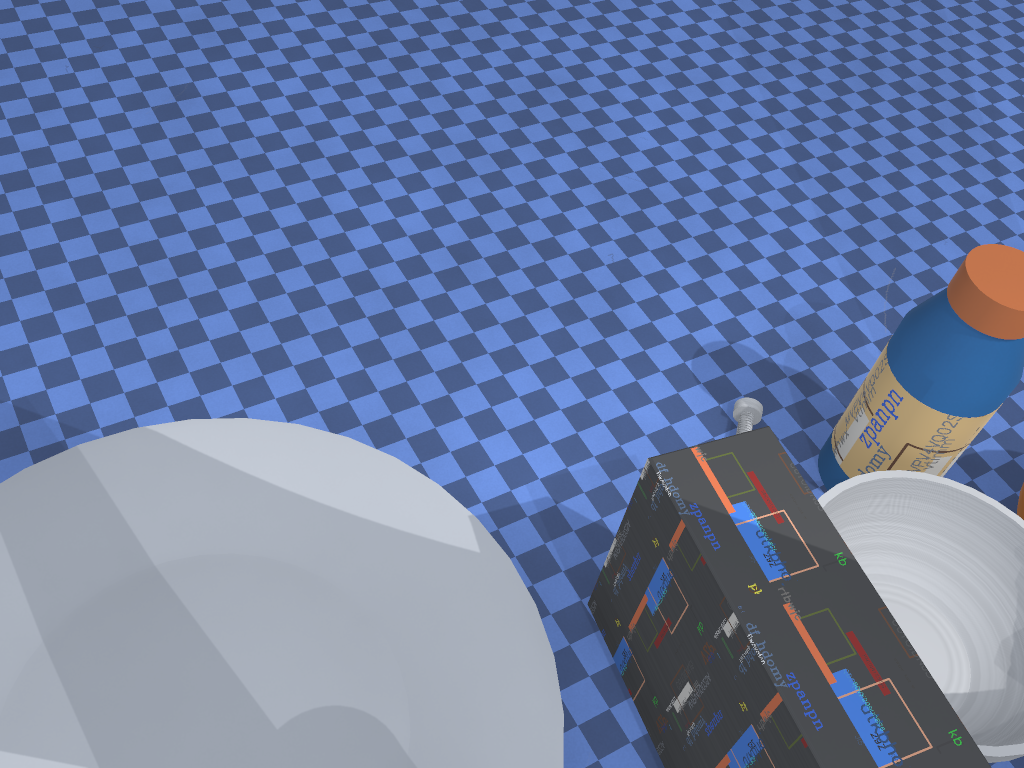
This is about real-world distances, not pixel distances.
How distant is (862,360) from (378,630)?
0.805ft

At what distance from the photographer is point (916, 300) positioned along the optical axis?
48.8cm

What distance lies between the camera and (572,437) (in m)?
0.410

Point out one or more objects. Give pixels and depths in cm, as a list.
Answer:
- bottle [937, 375]: 34.6 cm

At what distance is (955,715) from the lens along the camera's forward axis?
0.847ft

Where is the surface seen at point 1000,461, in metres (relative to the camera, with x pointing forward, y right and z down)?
(0.433, 0.202, 0.032)

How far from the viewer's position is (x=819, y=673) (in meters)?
0.260

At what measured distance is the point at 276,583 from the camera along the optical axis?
350 mm

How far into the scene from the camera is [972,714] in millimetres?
350

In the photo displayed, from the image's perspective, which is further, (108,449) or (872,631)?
(108,449)

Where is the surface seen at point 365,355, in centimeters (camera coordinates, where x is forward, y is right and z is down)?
(42.2, -5.9, -1.1)

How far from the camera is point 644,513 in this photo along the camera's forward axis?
0.306 meters

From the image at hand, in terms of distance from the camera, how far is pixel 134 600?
33.9 cm

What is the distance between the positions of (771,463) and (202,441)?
19.3 centimetres

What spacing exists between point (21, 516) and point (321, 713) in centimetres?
11.7

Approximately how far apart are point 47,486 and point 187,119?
0.220m

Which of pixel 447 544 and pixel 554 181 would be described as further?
pixel 554 181

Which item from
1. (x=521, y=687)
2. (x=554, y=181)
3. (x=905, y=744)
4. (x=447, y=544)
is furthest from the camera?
(x=554, y=181)
